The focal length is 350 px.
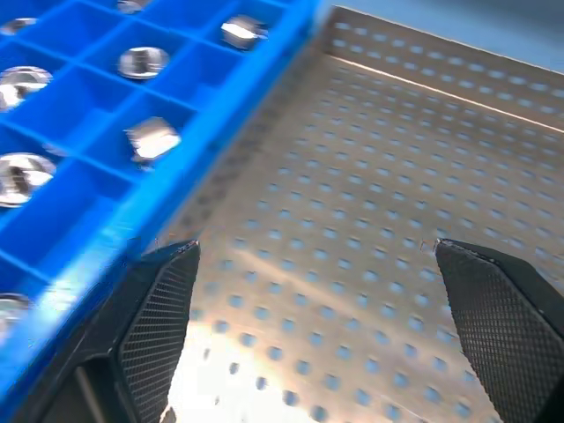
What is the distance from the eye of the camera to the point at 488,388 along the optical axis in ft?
0.25

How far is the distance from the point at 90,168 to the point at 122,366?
0.526 feet

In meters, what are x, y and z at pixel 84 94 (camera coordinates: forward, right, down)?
(0.235, -0.132, -0.080)

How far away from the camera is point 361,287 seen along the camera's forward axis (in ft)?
0.68

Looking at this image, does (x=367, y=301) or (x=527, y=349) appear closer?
(x=527, y=349)

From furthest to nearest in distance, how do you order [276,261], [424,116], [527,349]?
[424,116] > [276,261] > [527,349]

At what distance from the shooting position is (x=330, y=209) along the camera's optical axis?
0.23m

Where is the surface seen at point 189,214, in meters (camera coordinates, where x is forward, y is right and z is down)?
(0.215, -0.055, 0.002)

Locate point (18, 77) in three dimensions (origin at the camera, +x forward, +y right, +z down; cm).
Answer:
(22.3, -16.9, -8.7)

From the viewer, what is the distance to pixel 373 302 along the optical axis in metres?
0.20

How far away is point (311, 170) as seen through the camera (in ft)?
0.80

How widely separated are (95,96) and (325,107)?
0.552 feet

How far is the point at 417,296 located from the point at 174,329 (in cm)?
16.8

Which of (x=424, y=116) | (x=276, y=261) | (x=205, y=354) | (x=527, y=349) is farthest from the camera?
(x=424, y=116)

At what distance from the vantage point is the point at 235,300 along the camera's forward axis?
196 mm

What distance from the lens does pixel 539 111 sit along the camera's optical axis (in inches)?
10.82

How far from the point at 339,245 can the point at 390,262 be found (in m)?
0.03

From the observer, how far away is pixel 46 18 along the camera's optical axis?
0.24 m

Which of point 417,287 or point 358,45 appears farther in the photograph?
point 358,45

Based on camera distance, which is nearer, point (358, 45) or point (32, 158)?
point (32, 158)

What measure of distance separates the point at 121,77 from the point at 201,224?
127mm

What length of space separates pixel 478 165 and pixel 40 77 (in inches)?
12.47

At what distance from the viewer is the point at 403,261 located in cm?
21.8
